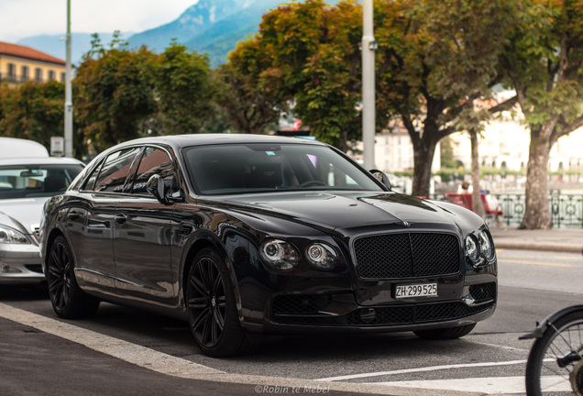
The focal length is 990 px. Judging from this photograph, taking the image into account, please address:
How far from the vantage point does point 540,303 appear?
33.7 ft

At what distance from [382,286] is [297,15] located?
27176 mm

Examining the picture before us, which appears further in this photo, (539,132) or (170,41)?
(170,41)

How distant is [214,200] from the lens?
23.0 ft

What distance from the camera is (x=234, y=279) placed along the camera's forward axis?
6.34m

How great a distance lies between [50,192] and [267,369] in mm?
6971

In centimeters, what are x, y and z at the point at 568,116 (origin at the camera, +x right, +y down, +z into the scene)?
(720, -211, 2561)

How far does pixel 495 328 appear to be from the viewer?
8258 mm

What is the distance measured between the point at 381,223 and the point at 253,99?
4042 cm

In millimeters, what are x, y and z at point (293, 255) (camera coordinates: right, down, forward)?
(14, 361, 6203)

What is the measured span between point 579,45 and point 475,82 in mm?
2904

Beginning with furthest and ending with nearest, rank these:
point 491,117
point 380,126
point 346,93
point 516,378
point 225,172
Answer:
1. point 380,126
2. point 346,93
3. point 491,117
4. point 225,172
5. point 516,378

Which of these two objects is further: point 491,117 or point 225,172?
point 491,117

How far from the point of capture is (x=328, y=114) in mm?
31641

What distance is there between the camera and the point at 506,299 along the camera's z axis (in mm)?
10680

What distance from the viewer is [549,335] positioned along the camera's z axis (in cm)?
440

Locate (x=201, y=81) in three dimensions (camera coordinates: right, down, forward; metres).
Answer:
(-3.96, -5.12, 43.19)

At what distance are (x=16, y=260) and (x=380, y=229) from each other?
5.82 m

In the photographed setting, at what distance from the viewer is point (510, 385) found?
18.5 ft

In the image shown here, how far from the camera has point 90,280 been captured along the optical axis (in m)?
8.52

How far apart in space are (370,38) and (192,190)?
47.4 ft

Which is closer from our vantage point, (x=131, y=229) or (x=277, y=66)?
(x=131, y=229)

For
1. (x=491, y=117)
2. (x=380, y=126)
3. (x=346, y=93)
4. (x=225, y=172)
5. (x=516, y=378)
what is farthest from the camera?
(x=380, y=126)
